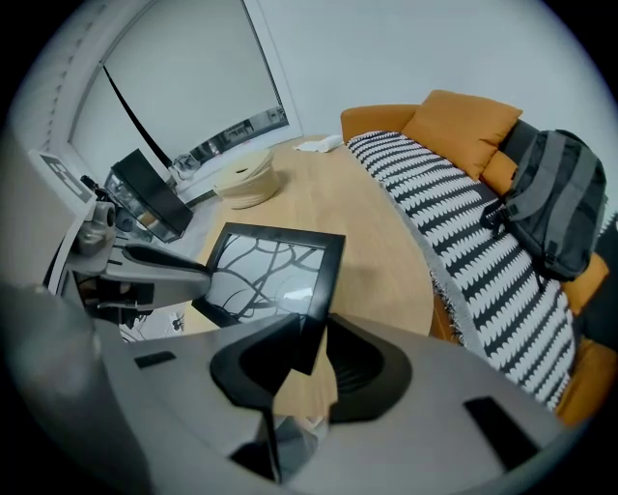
What is the distance between the camera and the spot at pixel (399, 225) (cm)?
Answer: Depth: 24 cm.
How far is the spot at pixel (223, 155) from where the picture was taken (cm)?
Answer: The camera is 146 cm from the spot at pixel (223, 155).
Can you tell how far the spot at pixel (182, 236) is from the camera (cm)?
Answer: Estimated at 143 cm.
Estimate how far from the lens the spot at pixel (251, 277) is. Use cm.
Answer: Approximately 14 cm.
Tell me which of the spot at pixel (195, 151) and the spot at pixel (419, 272) sits nearer to the lens.
Answer: It's the spot at pixel (419, 272).
